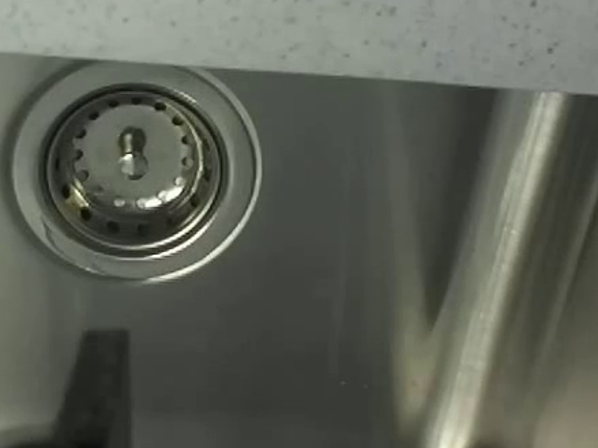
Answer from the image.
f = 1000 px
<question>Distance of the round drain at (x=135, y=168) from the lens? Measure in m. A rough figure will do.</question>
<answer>0.48 m</answer>
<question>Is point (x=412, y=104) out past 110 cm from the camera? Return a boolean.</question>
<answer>False</answer>
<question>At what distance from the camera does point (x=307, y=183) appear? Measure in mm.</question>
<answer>485 mm</answer>
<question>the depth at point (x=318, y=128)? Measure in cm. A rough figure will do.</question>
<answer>47 cm</answer>
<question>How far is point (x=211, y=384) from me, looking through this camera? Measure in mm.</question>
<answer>521 mm</answer>
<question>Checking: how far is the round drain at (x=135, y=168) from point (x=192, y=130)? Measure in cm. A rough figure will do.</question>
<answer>3 cm</answer>
